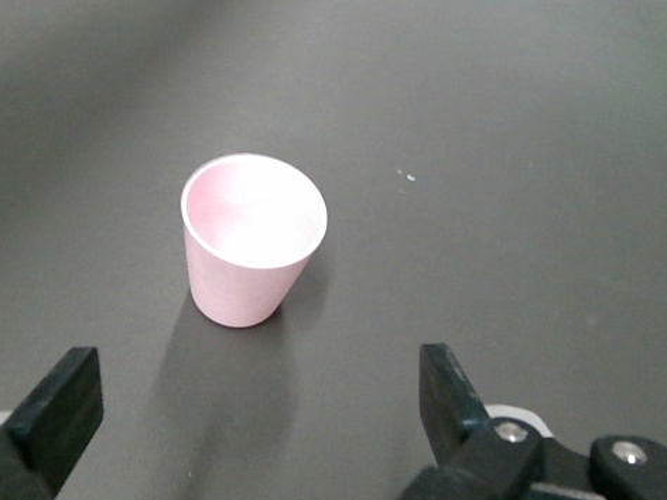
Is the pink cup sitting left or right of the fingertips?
left
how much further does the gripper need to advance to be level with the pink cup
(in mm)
164
